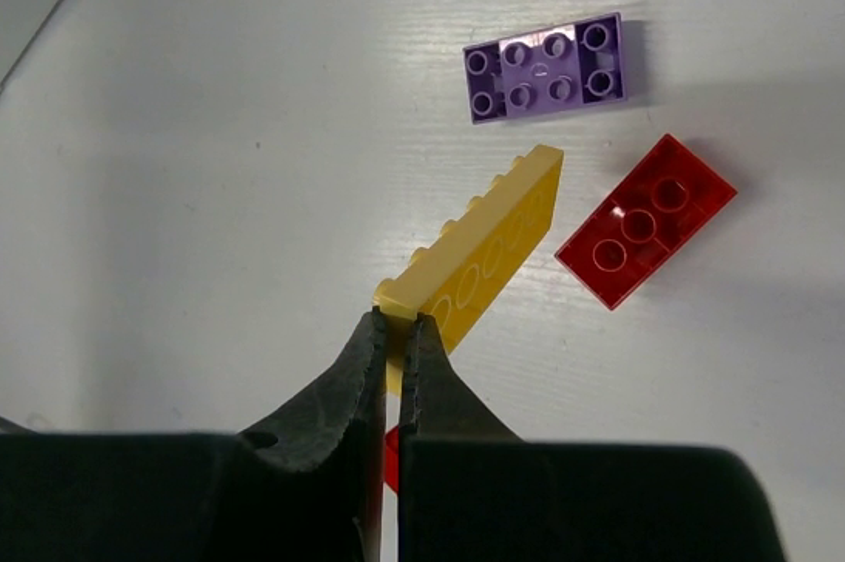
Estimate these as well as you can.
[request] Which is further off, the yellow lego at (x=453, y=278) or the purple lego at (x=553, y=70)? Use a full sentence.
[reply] Checking the yellow lego at (x=453, y=278) against the purple lego at (x=553, y=70), the farther from the camera turns out to be the purple lego.
